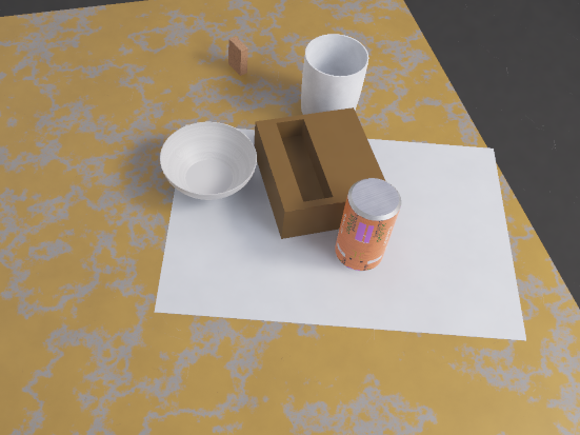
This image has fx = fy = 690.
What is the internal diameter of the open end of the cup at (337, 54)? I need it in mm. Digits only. 90
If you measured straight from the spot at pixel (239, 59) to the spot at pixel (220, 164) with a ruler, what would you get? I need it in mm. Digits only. 203
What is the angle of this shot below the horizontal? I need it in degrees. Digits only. 53
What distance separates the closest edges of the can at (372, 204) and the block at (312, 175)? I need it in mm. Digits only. 10
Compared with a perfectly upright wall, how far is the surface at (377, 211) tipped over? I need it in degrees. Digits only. 87
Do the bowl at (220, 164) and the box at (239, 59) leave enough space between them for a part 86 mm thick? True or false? True
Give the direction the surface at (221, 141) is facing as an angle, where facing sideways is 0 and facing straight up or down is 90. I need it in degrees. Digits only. 39
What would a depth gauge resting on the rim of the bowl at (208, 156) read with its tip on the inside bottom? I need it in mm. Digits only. 45
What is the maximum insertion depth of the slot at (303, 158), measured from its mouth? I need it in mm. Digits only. 33
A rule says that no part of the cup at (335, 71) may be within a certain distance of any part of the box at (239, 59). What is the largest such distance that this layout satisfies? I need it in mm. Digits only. 104
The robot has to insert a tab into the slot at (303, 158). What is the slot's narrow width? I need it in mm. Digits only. 41
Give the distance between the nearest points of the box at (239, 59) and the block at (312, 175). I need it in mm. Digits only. 163
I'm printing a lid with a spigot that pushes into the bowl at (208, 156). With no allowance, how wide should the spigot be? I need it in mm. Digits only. 133
